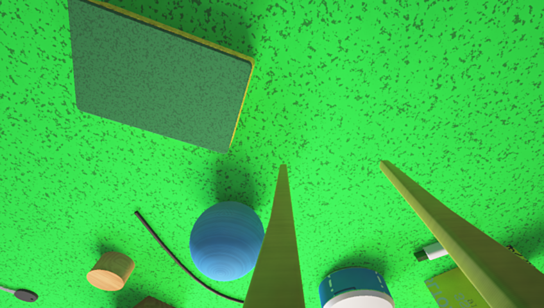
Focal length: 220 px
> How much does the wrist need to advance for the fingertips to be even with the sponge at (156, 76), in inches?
1 in
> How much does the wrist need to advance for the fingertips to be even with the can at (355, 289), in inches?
1 in
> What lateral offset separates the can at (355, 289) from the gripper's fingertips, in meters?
0.05 m right
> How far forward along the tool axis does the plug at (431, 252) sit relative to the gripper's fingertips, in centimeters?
4 cm
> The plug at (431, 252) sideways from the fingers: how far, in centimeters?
14 cm right
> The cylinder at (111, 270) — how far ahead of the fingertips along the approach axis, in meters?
0.04 m
